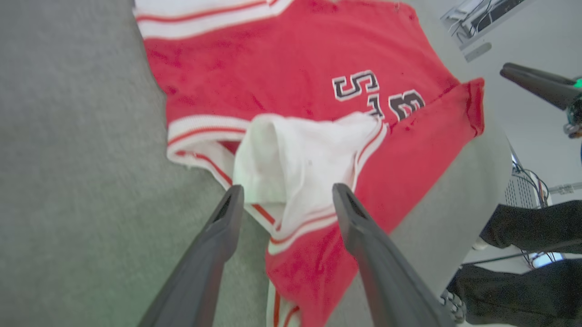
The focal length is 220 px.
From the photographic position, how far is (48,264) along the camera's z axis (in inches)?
4.19

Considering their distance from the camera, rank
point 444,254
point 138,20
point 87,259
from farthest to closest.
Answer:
point 444,254
point 138,20
point 87,259

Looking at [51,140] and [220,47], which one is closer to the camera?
[51,140]

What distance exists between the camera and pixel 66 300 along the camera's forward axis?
105 mm

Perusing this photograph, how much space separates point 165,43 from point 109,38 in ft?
0.120

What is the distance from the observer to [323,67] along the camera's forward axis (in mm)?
214

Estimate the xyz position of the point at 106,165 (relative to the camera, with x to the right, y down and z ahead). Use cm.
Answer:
(-10.9, 0.7, 12.9)

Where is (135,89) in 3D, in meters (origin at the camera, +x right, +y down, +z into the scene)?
(-0.105, -0.043, 0.150)

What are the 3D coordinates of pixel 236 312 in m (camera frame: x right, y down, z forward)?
(-0.033, 0.097, 0.134)

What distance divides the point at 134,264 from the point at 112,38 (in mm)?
154

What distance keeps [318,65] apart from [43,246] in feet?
0.748

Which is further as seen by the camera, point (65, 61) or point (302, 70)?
point (302, 70)

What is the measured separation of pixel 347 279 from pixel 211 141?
0.141m

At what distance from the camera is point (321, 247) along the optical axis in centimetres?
15.3

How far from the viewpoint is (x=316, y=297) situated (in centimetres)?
15.0

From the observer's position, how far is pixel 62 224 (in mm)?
114

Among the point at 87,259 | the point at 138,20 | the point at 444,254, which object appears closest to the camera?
the point at 87,259

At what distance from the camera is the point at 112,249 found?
0.119 m

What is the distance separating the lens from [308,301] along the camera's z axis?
147 mm

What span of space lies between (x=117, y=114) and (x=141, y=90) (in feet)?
0.074

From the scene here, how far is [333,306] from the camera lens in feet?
0.524

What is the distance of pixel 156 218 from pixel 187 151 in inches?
1.77
